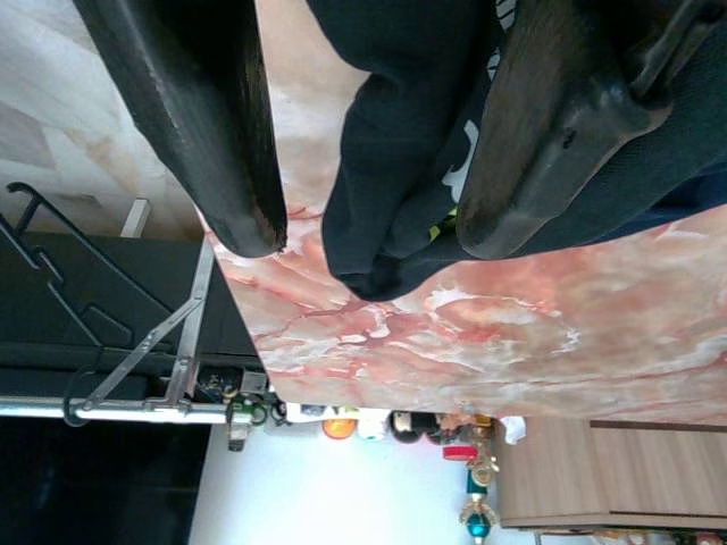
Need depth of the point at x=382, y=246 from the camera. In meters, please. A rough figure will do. 0.23
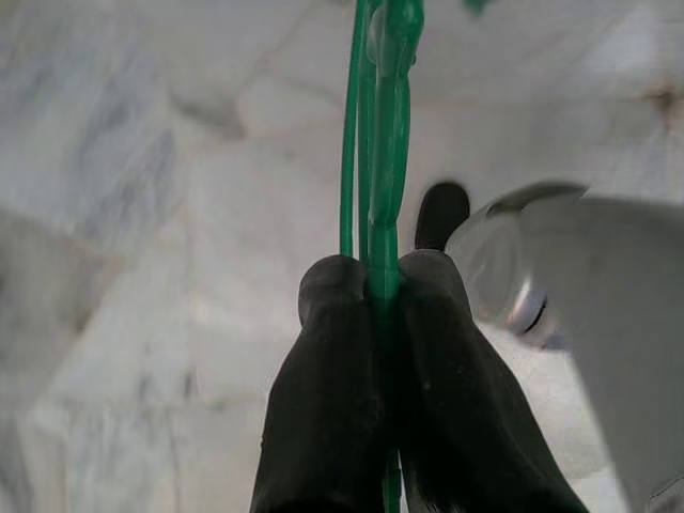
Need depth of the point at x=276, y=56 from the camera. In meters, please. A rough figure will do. 0.59
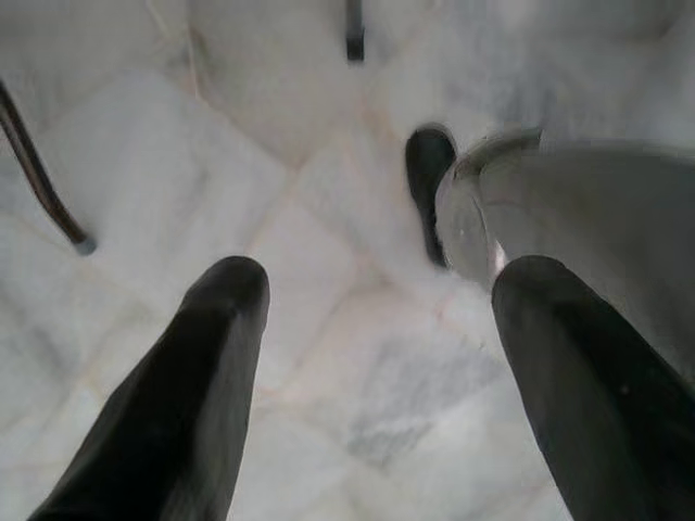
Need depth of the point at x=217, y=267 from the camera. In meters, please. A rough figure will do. 0.10
